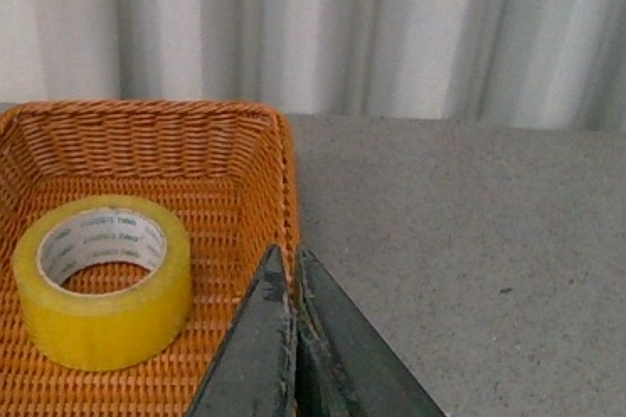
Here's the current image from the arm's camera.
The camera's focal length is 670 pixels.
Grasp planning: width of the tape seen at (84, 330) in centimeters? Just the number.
10.3
